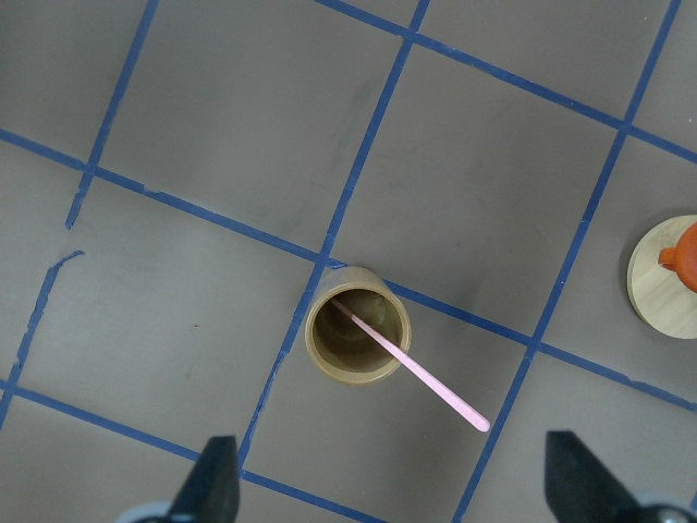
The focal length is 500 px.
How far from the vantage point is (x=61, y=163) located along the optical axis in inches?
19.65

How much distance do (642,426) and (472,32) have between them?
0.454 meters

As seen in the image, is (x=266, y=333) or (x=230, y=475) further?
(x=266, y=333)

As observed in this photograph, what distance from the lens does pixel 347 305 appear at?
510mm

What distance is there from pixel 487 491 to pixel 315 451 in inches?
7.52

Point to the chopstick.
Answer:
(419, 376)

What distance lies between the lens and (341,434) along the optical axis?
0.531 meters

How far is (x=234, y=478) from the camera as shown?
5.58 inches

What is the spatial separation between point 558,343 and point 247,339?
326 mm

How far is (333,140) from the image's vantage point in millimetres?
507

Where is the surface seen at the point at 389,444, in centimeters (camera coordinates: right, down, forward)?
(3.6, 19.7, 53.3)

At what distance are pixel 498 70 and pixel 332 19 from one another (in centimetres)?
17.3

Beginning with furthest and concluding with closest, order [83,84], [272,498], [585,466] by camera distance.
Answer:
[272,498] → [83,84] → [585,466]

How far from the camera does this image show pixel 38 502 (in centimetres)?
52.4

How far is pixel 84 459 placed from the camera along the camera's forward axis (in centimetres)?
52.2

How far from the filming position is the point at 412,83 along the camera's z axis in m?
0.505

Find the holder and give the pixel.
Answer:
(358, 336)

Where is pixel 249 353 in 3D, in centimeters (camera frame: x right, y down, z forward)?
(-10.9, 9.9, 52.1)
